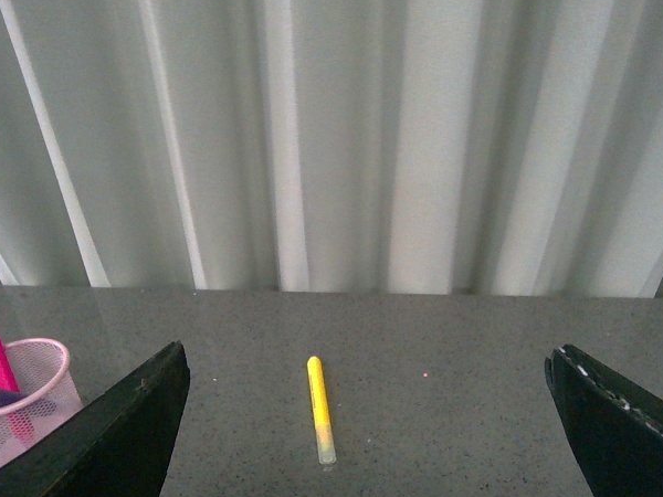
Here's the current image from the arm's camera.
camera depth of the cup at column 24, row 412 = 34.6 cm
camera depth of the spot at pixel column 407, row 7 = 48.4 cm
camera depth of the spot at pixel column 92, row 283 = 66.8 cm
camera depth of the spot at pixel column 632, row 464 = 7.5 cm
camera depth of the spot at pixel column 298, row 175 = 55.3 cm
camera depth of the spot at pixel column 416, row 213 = 59.0 cm
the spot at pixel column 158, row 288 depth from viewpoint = 66.2 cm
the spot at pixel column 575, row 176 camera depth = 56.0 cm
